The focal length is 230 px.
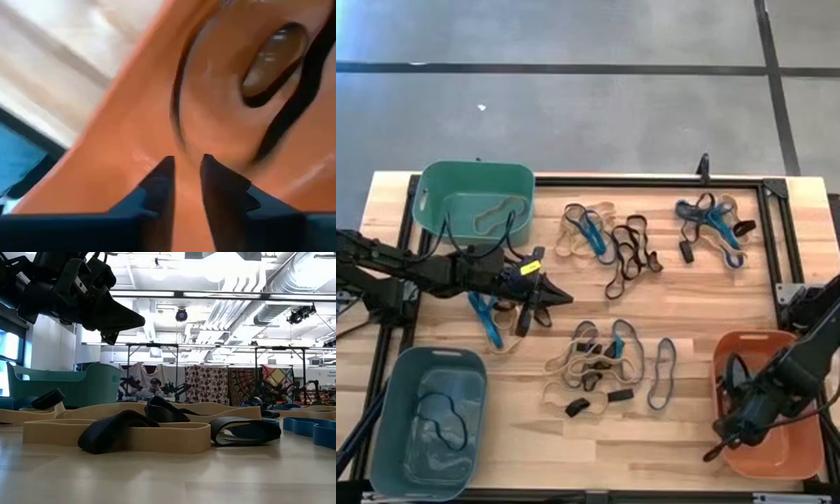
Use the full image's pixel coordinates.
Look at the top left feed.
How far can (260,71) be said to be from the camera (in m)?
0.153

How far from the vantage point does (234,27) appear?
0.140 metres

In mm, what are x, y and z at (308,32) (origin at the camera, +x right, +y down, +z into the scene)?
(85, -56, 136)

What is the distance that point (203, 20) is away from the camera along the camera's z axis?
138 millimetres

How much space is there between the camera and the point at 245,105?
167 millimetres

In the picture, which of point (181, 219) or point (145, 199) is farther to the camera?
point (181, 219)

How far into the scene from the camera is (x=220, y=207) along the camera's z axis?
0.242 ft

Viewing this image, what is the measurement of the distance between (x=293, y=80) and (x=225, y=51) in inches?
1.98

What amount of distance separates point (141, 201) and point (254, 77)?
0.127 metres

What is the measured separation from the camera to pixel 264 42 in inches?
5.65

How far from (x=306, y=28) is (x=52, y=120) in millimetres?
213

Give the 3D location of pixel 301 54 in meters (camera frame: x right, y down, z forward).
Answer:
(0.084, -0.045, 0.142)

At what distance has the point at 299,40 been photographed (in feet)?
0.455

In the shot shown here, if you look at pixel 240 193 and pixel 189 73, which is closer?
pixel 240 193

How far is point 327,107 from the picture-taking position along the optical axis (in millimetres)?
154

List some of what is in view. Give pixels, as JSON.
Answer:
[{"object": "black rubber band", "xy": [305, 85]}]
